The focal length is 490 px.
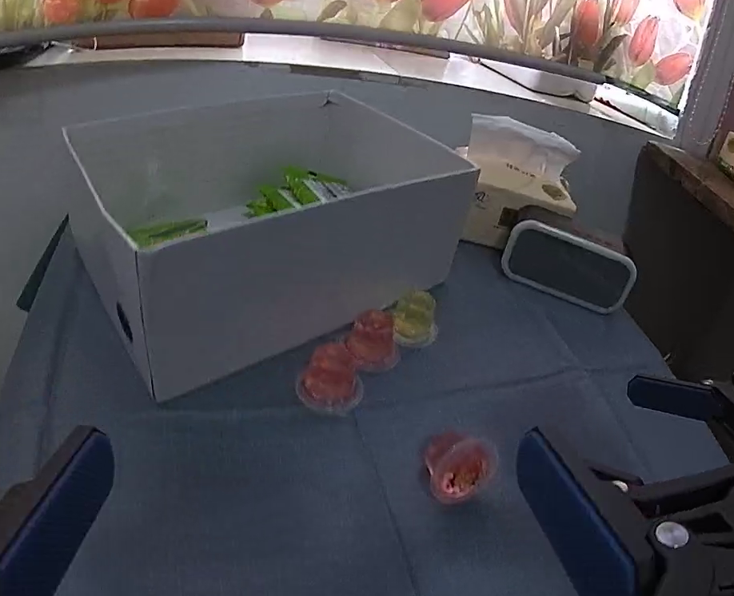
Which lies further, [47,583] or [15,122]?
[15,122]

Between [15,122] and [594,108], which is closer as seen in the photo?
[15,122]

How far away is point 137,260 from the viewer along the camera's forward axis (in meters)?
0.224

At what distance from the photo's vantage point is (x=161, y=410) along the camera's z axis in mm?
293

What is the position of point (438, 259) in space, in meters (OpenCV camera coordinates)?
(0.063, -0.034, 0.430)

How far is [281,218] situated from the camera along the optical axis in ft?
0.900

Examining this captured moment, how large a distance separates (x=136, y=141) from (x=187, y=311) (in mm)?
207

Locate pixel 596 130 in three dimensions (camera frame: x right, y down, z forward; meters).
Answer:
(0.374, -0.263, 0.697)

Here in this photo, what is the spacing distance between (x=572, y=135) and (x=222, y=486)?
2.270ft

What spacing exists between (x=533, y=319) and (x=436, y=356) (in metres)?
0.121

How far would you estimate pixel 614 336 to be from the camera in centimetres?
45.1

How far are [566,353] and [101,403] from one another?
37.7 centimetres

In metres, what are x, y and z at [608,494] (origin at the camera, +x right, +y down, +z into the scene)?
(0.048, 0.038, 0.082)

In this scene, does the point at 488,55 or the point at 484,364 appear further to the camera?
the point at 488,55

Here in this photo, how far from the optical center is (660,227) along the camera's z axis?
86.8 cm

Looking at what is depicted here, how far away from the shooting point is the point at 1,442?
0.238m

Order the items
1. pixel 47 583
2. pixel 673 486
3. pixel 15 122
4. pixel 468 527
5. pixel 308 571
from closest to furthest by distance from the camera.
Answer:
pixel 47 583 < pixel 673 486 < pixel 308 571 < pixel 468 527 < pixel 15 122

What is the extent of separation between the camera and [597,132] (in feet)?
2.293

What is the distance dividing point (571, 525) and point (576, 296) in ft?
1.411

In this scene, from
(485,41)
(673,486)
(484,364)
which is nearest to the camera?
(673,486)

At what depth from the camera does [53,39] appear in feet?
1.300

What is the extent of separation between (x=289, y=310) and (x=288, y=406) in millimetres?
64

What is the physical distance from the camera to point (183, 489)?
0.254 metres
